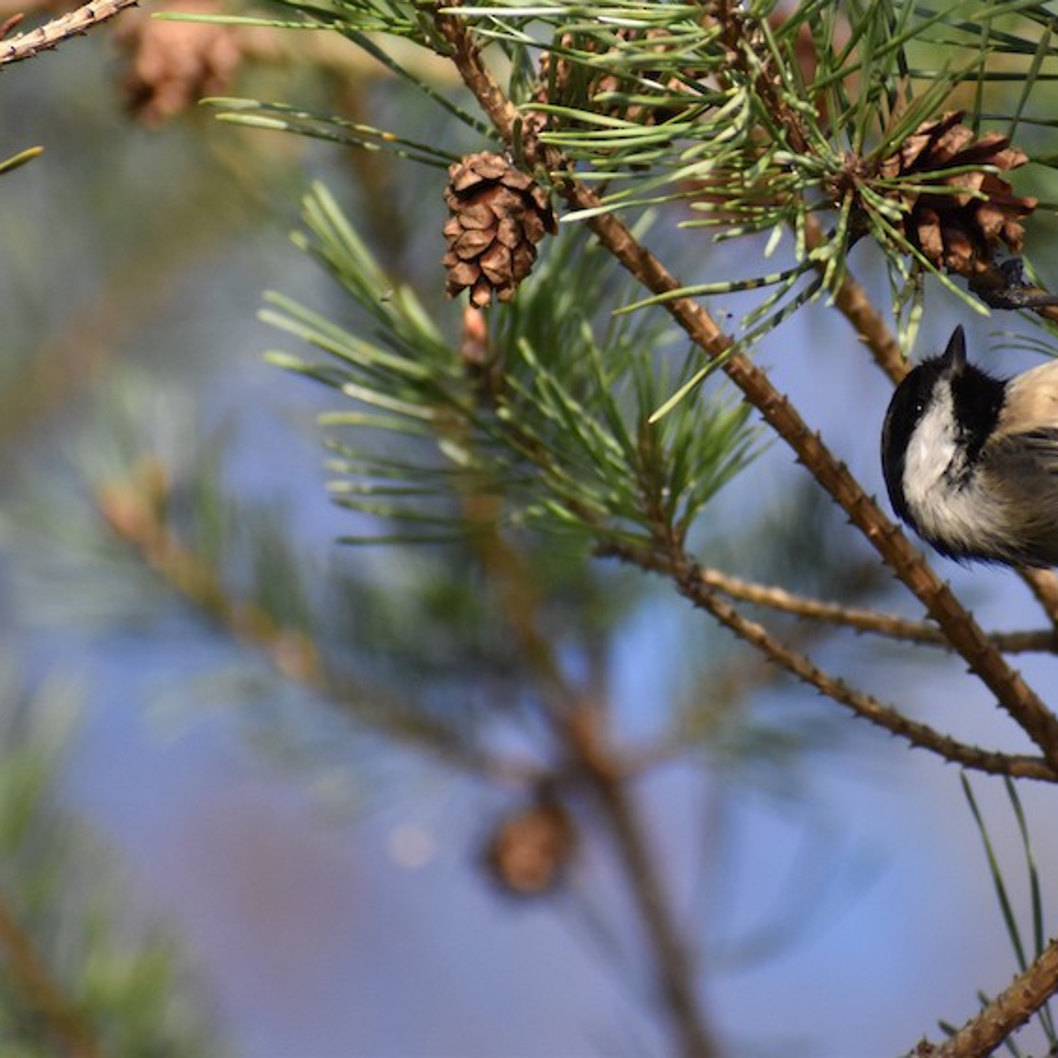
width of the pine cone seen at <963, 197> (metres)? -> 0.027 m
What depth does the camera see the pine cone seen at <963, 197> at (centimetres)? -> 50.7 cm
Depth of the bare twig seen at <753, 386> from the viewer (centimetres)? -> 52.7 cm
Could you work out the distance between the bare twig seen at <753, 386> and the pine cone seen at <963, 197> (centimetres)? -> 5.2 cm
